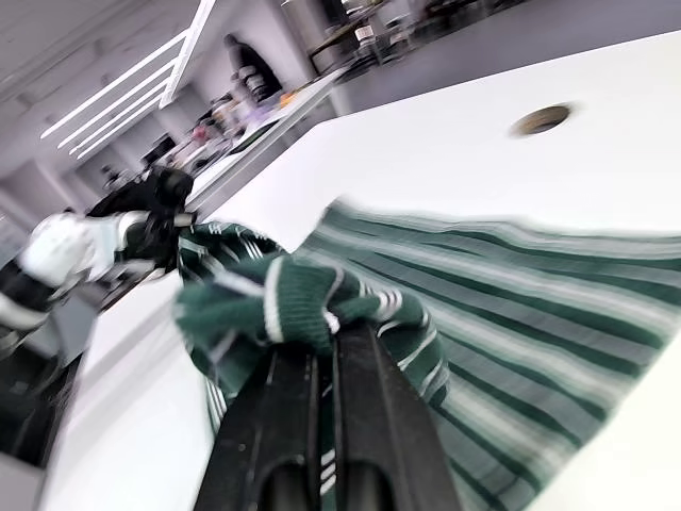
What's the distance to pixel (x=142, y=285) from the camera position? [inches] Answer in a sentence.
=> In this image, the depth of pixel (x=142, y=285) is roughly 25.4 inches.
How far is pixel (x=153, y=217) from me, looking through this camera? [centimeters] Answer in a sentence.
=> The estimated depth of pixel (x=153, y=217) from the camera is 34.3 centimeters.
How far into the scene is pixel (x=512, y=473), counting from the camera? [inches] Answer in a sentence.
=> From the viewpoint of this photo, pixel (x=512, y=473) is 5.6 inches away.
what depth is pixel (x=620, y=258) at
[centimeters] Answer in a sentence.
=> In this image, the depth of pixel (x=620, y=258) is roughly 17.9 centimeters.
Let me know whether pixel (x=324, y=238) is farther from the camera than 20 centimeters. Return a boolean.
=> True
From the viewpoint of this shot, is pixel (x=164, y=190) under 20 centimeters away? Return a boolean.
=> False
